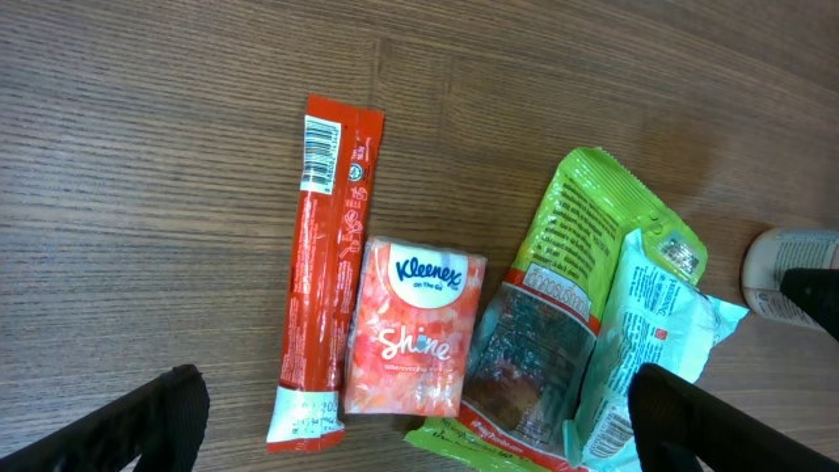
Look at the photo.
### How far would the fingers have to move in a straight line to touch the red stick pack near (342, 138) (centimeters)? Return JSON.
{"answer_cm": 12.4}

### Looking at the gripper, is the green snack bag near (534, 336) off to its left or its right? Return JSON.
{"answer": "right"}

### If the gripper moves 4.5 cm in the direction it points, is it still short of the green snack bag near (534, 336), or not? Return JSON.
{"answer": true}

